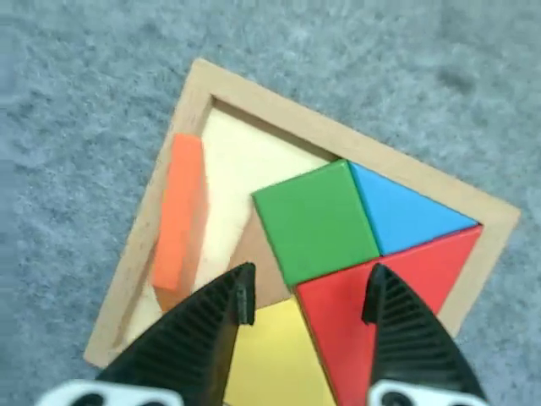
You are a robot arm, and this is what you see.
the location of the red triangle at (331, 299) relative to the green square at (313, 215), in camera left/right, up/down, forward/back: 0.7 centimeters to the right, 3.0 centimeters down and 0.5 centimeters forward
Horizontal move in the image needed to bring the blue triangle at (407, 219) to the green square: left.
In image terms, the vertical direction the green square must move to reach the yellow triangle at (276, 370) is down.
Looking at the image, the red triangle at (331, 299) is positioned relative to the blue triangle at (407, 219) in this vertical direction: down.
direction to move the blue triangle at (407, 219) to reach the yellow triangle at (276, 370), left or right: left
